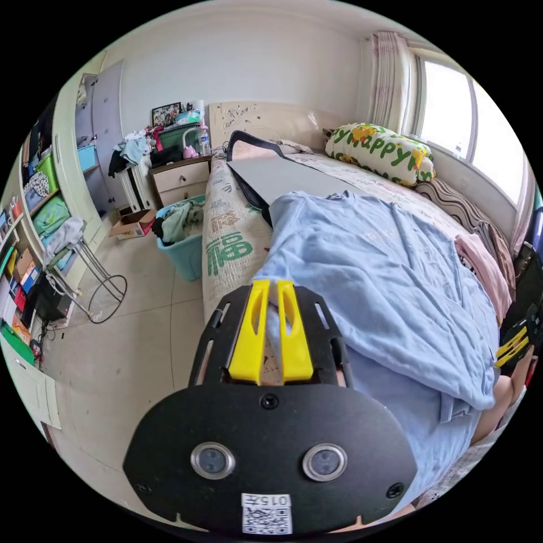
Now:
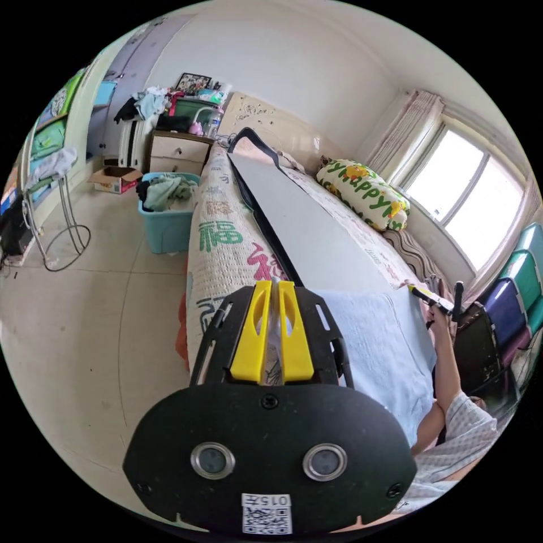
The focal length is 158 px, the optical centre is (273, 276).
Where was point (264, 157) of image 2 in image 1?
[265, 152]
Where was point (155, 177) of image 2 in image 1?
[168, 211]
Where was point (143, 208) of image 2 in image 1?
[164, 244]
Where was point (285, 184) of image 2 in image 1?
[295, 170]
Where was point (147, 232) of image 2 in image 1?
[176, 264]
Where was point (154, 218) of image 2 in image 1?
[176, 249]
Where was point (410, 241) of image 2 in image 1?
[445, 188]
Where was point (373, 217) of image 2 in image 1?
[399, 174]
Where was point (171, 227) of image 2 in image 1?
[195, 252]
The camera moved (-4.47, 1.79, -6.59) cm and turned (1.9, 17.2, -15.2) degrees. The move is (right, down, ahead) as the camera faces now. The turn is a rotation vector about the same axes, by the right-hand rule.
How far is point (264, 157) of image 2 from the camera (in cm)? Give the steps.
Match in image 1: (265, 152)
Lens distortion: too large to triangulate
Depth by eye ≈ 122.7 cm
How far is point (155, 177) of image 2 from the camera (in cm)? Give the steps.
Match in image 1: (168, 211)
Lens distortion: too large to triangulate
Depth by eye ≈ 73.6 cm
